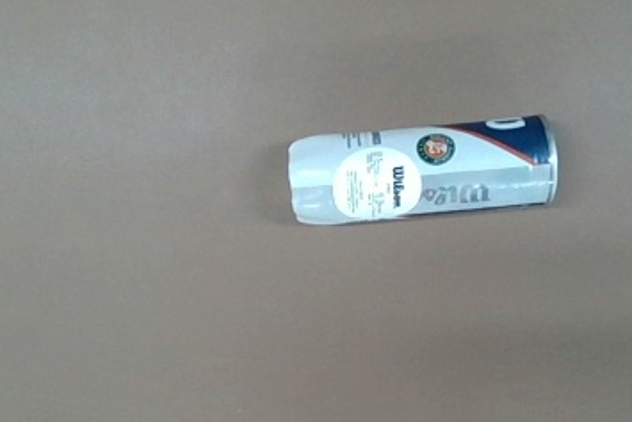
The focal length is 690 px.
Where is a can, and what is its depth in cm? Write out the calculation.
Pixel: (351, 177)
Edge pixels: (291, 183), (555, 159)
Size in the image = sqrt((555 - 291)^2 + (183 - 159)^2) = 265 px
Real size: about 20.9 cm
Distance = focal length * real size / size in the image = 690 * 20.9 / 265 = 54.4 cm
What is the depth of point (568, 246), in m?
0.622
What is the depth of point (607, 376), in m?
0.636
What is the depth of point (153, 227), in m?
0.632
